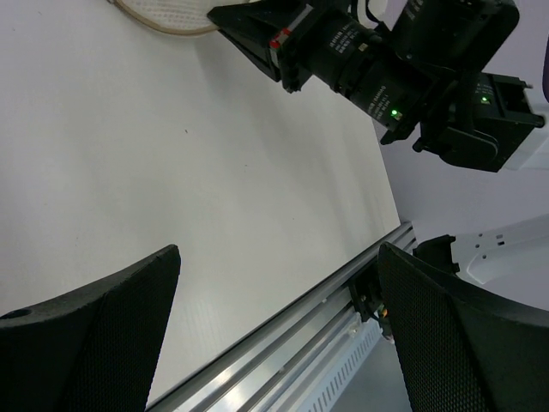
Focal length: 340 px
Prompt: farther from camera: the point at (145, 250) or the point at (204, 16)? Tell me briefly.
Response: It's the point at (204, 16).

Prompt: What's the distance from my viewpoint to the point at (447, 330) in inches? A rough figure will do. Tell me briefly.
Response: I'd estimate 3 in.

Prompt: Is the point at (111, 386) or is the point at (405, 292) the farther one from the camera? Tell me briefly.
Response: That would be the point at (405, 292).

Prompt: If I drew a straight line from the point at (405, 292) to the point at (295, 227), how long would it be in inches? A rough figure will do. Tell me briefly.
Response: The distance is about 13 in.

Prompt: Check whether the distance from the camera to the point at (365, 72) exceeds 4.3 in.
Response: Yep.

